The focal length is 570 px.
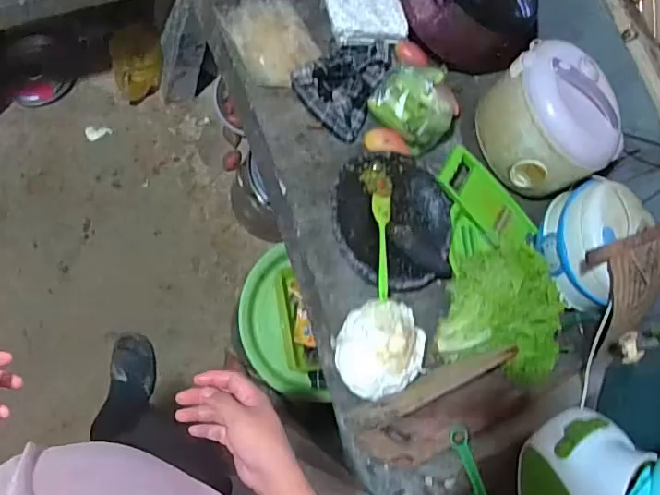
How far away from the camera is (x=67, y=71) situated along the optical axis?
1.651m

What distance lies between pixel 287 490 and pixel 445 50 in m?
0.989

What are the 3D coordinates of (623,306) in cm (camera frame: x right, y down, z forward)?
(61.1, 10.0, 103.4)

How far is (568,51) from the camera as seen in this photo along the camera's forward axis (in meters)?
1.060

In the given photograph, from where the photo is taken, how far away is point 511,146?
1141 mm

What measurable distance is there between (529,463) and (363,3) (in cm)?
92.3

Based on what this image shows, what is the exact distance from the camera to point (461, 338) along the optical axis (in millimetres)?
1040

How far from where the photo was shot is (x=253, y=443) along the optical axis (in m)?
0.585

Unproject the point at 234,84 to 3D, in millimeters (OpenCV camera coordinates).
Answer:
(-174, -319, 1076)

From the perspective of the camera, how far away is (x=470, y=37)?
3.790 ft

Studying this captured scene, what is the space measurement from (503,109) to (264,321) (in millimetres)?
731

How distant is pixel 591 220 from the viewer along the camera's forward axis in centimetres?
105.9

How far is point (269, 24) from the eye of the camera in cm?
110.5

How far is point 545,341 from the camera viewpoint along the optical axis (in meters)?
1.049

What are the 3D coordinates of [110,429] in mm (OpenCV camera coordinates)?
(-512, 443, 1244)

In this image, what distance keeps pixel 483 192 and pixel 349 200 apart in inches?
12.64

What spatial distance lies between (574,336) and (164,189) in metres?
1.226

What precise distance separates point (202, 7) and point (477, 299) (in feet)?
2.642
